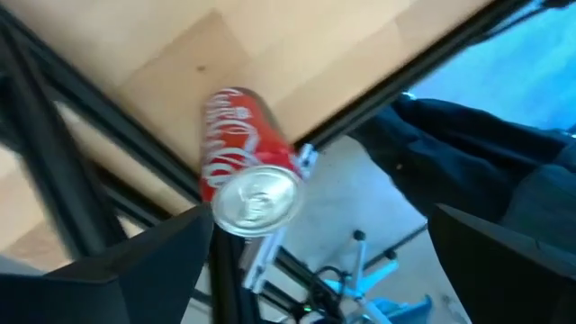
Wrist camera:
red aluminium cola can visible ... Yes
